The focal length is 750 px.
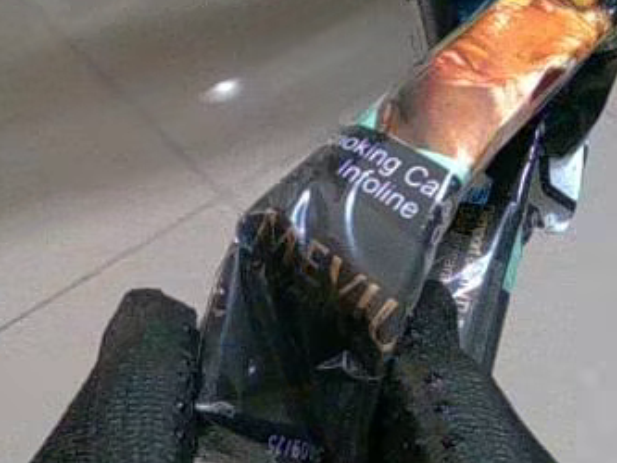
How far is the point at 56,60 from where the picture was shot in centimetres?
105.5

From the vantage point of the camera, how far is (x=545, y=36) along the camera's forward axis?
96mm

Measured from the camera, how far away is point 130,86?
1.04 metres

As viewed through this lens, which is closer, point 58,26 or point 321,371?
point 321,371

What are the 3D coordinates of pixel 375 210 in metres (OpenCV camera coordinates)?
(0.006, -0.002, 0.076)

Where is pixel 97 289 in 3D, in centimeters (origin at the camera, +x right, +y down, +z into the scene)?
(-24.6, 6.8, 84.6)

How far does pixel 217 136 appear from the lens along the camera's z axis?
100.2 cm

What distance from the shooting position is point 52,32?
108.9 cm

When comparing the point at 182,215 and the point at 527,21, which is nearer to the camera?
the point at 527,21

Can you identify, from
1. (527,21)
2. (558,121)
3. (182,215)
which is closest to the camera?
(527,21)

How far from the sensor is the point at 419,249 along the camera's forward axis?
0.248 feet

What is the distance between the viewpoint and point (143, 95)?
1031 millimetres

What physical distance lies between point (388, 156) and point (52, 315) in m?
0.81

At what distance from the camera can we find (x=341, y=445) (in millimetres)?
78

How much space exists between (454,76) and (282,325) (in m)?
0.04

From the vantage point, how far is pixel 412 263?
7.5 centimetres

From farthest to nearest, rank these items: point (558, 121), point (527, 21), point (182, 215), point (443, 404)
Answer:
point (182, 215) → point (558, 121) → point (527, 21) → point (443, 404)

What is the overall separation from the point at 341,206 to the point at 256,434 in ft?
0.08

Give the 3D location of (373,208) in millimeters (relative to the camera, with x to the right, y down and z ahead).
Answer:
(6, -2, 76)

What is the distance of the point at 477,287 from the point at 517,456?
0.04 metres

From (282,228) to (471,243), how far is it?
4.2 centimetres

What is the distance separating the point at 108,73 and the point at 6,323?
41.1 centimetres
